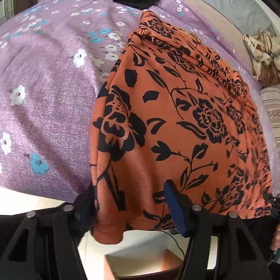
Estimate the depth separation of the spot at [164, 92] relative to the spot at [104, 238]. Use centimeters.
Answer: 6.7 cm
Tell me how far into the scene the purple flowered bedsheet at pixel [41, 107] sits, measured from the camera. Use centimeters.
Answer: 9.8 cm
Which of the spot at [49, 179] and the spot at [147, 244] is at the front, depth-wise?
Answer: the spot at [49, 179]
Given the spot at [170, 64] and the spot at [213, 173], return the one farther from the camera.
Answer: the spot at [170, 64]
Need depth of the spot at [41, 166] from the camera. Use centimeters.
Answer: 9.4 cm
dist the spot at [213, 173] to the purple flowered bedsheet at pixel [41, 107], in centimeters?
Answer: 21.2 cm
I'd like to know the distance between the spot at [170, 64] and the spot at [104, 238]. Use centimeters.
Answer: 23.4 cm
